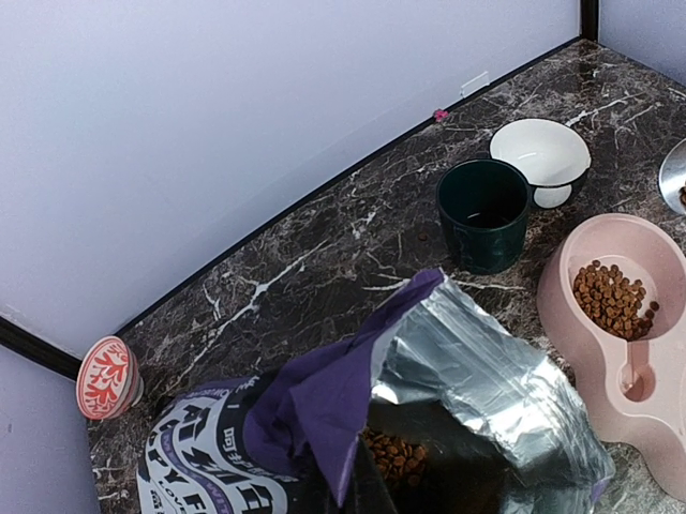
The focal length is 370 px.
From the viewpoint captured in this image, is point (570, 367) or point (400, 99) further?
point (400, 99)

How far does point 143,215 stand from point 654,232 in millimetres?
579

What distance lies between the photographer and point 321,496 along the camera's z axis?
0.064 meters

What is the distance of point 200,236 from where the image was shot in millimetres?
495

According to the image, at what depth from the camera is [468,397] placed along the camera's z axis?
0.156m

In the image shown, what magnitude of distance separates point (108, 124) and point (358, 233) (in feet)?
1.064

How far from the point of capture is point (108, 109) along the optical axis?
333 millimetres

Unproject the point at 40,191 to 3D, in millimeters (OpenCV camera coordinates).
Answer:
(-357, -82, 343)

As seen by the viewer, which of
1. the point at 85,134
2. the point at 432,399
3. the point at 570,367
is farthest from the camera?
the point at 85,134

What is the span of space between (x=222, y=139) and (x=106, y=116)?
146 millimetres

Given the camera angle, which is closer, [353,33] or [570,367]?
[570,367]

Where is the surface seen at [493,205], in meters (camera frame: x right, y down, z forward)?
(0.166, -0.056, 0.358)

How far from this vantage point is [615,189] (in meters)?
0.343

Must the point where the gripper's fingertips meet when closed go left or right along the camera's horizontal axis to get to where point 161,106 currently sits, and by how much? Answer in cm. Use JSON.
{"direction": "left", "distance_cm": 19.8}

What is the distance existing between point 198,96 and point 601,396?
488mm

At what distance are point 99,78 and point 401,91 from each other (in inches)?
15.60

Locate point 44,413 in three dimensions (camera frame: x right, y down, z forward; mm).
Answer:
(-447, 240, 408)

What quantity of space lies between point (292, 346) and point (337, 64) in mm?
345

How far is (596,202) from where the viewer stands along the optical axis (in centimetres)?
34.5

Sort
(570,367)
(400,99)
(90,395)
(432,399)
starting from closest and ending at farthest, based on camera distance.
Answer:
(432,399)
(570,367)
(90,395)
(400,99)

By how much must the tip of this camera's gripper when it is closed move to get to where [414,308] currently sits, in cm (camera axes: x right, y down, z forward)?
(2.6, -3.6, 3.8)

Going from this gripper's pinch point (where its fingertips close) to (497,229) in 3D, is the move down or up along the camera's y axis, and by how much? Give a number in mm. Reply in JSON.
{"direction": "up", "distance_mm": 78}

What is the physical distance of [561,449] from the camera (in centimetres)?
13.3

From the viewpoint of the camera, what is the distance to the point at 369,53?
428mm

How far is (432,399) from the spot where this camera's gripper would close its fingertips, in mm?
83

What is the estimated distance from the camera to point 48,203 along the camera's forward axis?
0.358 meters

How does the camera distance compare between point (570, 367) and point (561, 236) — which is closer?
point (570, 367)
